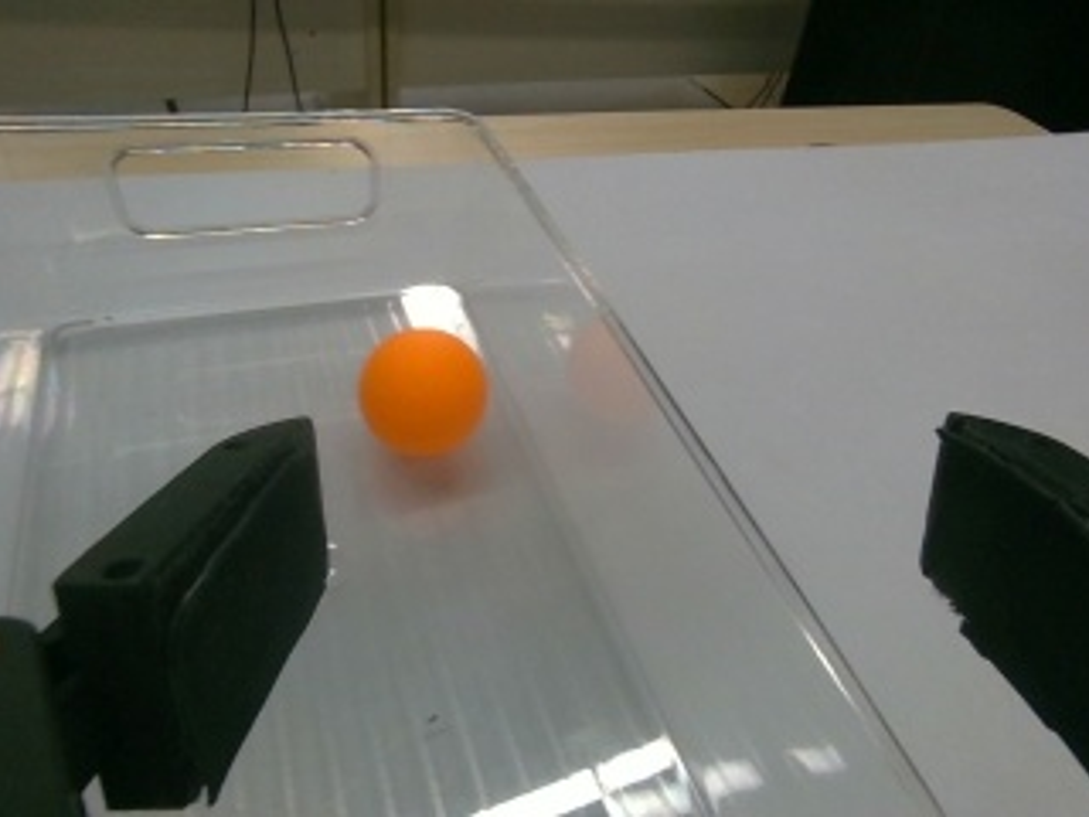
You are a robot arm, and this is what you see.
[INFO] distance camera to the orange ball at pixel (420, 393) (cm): 22.2
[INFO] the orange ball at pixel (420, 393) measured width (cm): 4.0
